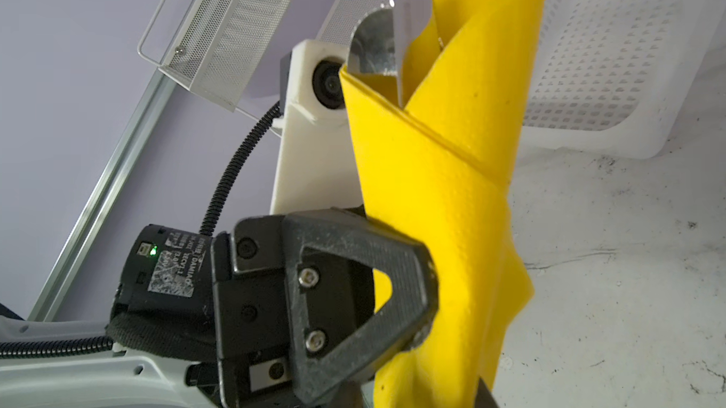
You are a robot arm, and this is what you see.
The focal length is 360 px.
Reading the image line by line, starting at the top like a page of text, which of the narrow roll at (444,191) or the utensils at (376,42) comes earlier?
The utensils
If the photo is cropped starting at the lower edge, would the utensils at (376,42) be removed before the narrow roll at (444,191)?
No
